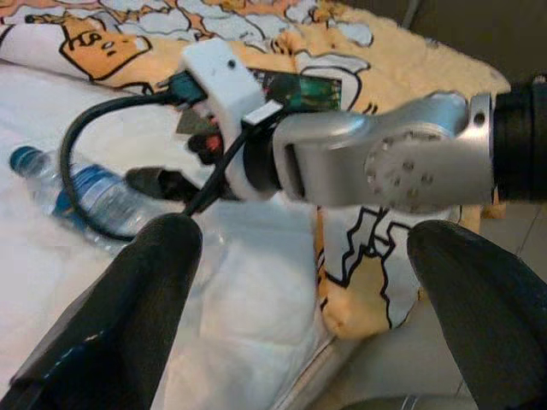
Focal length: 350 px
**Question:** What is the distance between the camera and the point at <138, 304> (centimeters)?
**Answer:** 6.4

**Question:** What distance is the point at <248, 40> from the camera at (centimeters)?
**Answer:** 66.4

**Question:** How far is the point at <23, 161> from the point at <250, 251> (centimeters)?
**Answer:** 24.5

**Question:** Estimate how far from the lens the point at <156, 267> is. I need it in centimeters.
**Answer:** 7.2

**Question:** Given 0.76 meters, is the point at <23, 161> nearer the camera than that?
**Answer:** Yes

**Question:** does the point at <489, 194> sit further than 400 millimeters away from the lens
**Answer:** No

